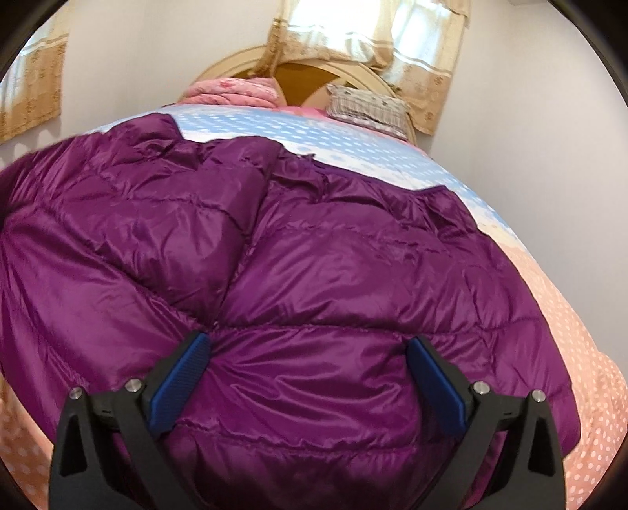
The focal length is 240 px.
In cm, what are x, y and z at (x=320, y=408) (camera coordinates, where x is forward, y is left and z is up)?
(7.3, -0.5, -4.9)

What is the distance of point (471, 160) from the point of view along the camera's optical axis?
1.554 m

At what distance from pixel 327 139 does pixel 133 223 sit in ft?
2.106

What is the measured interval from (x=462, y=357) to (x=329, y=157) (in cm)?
46.6

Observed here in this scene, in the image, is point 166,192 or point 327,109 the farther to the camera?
point 327,109

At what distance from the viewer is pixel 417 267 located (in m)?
0.118

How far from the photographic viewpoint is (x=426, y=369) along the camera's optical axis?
78 millimetres

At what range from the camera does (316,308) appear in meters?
0.093

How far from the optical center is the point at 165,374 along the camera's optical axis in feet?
0.204

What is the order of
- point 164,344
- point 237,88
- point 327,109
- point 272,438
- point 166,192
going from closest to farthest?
point 272,438 → point 164,344 → point 166,192 → point 237,88 → point 327,109

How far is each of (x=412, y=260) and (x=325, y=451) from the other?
0.102m

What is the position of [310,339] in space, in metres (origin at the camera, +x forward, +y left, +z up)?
(0.088, -0.001, -0.027)

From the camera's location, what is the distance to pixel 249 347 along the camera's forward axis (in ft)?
0.292

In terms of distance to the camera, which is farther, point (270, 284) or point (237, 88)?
point (237, 88)

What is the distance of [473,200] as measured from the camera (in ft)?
1.876

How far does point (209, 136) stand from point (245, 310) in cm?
50.3

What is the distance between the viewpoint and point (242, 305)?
0.319 ft

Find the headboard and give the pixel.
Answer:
(243,63)
